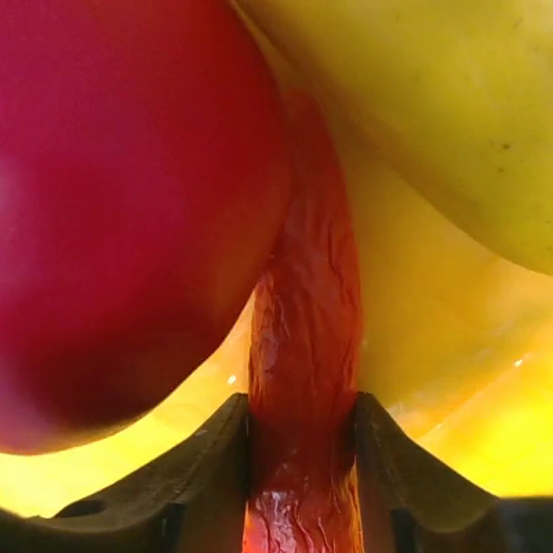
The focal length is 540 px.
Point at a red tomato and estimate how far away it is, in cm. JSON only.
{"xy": [86, 159], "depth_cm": 6.6}
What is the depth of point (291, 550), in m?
0.141
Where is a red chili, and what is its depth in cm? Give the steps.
Pixel: (304, 550)
Opposite edges: (250, 358), (356, 363)
Span in the image = sqrt((356 - 250)**2 + (363 - 358)**2) = 106 px
Actual span ~ 2.5 cm
Distance from the camera = focal length * actual span / span in the image = 540 * 2.5 / 106 = 12.7 cm
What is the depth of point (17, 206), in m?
0.064
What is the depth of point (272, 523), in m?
0.138
